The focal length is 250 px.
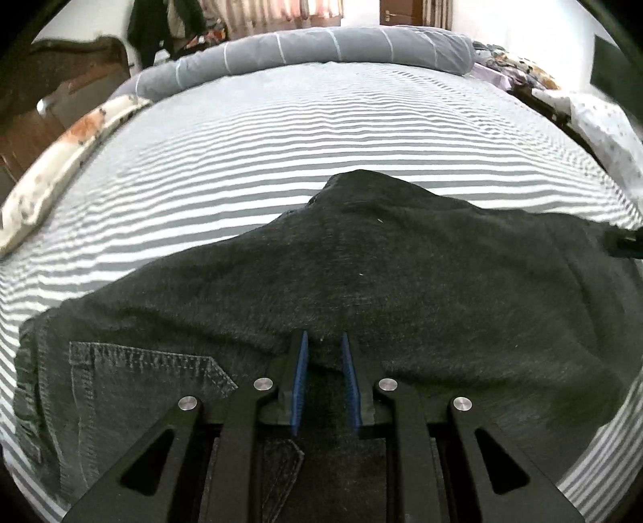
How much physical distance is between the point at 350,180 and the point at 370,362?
0.13 m

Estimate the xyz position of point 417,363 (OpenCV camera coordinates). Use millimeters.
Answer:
(45, 42, 104)

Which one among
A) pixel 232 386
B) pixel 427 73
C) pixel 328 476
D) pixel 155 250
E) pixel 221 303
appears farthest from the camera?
pixel 427 73

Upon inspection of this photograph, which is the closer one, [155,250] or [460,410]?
[460,410]

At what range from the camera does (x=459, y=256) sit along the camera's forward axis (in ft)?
0.46

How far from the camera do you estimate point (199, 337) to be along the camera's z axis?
0.368ft

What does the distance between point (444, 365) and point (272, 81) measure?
62.8cm

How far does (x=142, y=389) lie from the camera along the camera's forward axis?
9.3cm

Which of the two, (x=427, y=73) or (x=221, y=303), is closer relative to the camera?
(x=221, y=303)

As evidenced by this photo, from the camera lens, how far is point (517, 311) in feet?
0.38

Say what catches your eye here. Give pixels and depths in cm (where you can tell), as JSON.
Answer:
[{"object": "rolled grey duvet", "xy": [322, 44]}, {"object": "stitched back pocket", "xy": [133, 382], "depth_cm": 9.4}, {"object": "floral pillow", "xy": [68, 161]}, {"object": "striped bed", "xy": [322, 133], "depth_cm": 24.4}]

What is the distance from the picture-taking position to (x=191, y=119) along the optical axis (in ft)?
1.08

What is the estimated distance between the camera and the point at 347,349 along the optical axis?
100 mm

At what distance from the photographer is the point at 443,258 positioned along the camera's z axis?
0.14m

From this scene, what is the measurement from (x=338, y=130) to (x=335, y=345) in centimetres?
23.8

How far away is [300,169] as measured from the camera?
0.20 m

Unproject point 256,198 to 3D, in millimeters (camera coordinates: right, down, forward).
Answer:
(-49, -57, 178)

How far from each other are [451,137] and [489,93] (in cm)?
62.7
